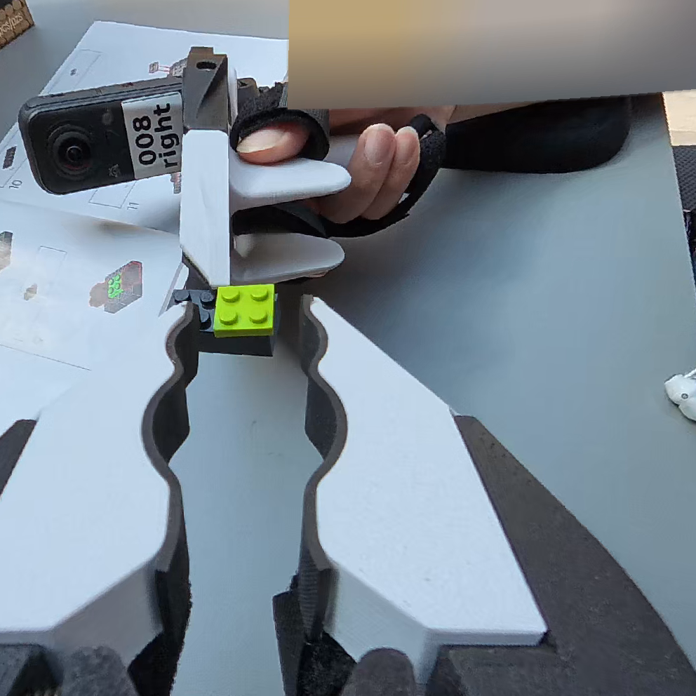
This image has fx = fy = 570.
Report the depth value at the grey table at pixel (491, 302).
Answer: 296 mm
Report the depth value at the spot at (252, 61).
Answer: 399 mm
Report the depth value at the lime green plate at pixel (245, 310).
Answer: 147 mm
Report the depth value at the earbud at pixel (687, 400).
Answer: 264 mm
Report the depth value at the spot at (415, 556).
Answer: 74 mm
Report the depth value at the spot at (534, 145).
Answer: 336 mm
